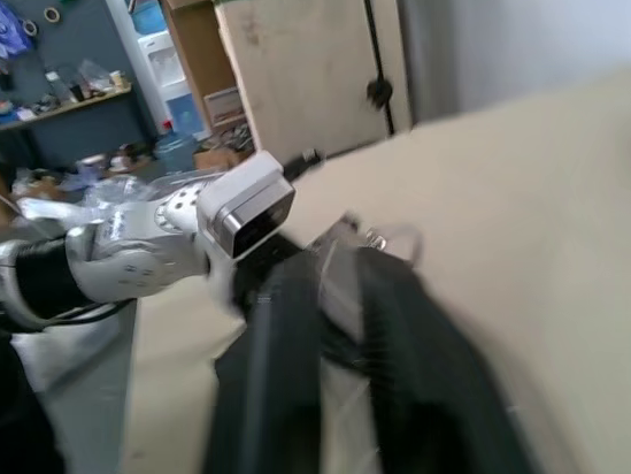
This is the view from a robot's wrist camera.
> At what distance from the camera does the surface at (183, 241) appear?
293 mm.
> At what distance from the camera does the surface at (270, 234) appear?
261 mm.
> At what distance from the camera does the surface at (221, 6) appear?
921 mm.
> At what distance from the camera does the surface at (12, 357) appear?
316 mm.
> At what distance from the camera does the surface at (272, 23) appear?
949 mm.
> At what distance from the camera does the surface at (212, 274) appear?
301 mm.
